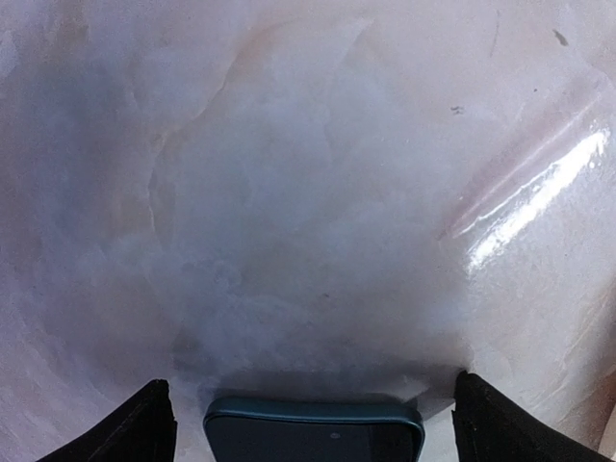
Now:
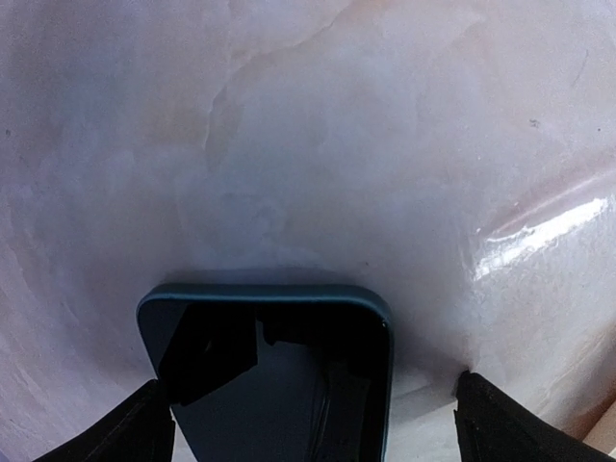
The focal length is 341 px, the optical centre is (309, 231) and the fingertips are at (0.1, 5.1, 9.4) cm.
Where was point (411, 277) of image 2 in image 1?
[374, 297]
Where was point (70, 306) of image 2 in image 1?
[94, 385]
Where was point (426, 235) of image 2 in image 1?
[376, 254]
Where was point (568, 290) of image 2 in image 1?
[550, 263]
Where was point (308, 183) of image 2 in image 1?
[249, 237]
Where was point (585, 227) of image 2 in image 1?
[549, 196]
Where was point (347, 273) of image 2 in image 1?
[312, 309]
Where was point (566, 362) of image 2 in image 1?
[573, 331]
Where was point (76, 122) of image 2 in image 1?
[49, 230]
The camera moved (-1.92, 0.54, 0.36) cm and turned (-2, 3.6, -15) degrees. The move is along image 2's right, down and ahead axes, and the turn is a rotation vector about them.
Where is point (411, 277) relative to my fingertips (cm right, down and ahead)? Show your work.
Match in image 1: (374, 297)
Lens distortion: small
Without the rotation = (374, 297) rotated by (2, -3.6, 15) degrees = (335, 296)
Shift in x = 335 - 411 = -76 px
Pixels from centre = 335 - 309 = 26 px
Depth = (focal length · move right - pixels from centre · move ahead) / shift = (341 · (-1.92) - 26 · 0.36) / (-76) = (-654.72 - 9.36) / (-76) = -664.08 / (-76) = 8.7 cm
Right of the camera = (x - centre x) · depth / focal length = (411 - 309) · 8.7 / 341 = 2.6 cm
Down from the camera = (y - centre y) · depth / focal length = (277 - 231) · 8.7 / 341 = 1.2 cm
Offset = (right, down, depth) - fingertips = (2.6, 1.2, 8.7) - (0.1, 5.1, 9.4) = (2.5, -3.9, -0.7) cm
Between the fingers? no
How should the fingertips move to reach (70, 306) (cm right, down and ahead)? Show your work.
Match in image 1: (94, 385)
Lens distortion: too large to triangulate
Depth ≈ 9.9 cm
Right of the camera ≈ -8.5 cm
Down from the camera ≈ 2.7 cm
Offset = (right, down, depth) - fingertips = (-8.5, 2.7, 9.9) - (0.1, 5.1, 9.4) = (-8.6, -2.4, 0.5) cm
Between the fingers? no
